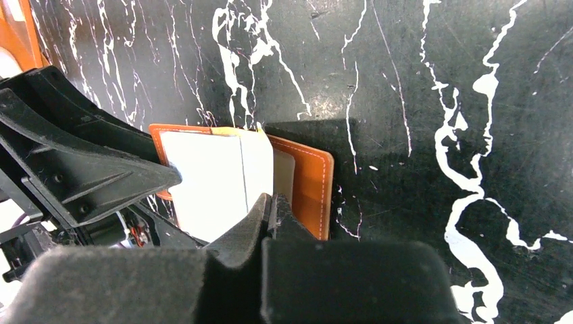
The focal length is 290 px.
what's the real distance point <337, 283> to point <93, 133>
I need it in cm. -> 25.7 cm
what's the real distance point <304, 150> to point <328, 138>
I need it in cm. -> 1.7 cm
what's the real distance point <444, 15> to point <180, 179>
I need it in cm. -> 19.9 cm
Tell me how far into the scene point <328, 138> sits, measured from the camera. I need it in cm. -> 15.4 cm
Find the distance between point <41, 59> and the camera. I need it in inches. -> 19.4 in
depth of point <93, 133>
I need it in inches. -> 9.0 in
